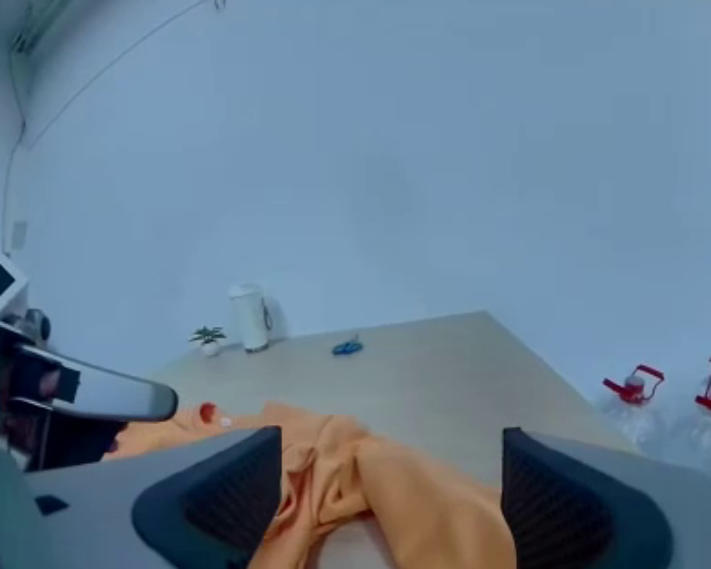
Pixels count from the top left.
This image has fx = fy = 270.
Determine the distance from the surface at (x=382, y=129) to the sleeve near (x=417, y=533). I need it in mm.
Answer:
~846 mm.
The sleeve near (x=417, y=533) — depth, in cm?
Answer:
~14.7 cm.
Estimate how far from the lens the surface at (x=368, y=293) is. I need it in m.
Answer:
~0.792 m.
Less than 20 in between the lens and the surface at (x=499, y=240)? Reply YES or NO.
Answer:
NO.
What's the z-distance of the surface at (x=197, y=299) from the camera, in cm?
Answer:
~90.5 cm.
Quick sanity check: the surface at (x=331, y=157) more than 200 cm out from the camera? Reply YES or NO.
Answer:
NO.
